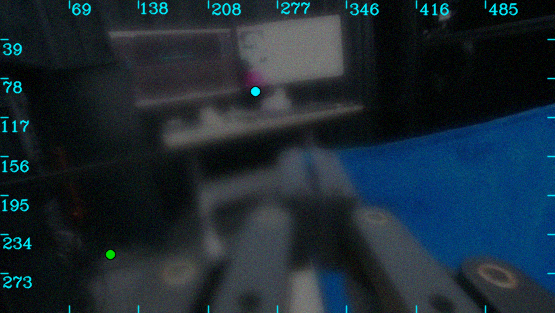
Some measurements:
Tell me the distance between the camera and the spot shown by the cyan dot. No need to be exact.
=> Estimated at 1.9 m.
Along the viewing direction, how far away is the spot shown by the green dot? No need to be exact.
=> Around 1.7 m.
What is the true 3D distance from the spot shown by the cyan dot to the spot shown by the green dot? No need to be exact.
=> Just about 1.4 m.
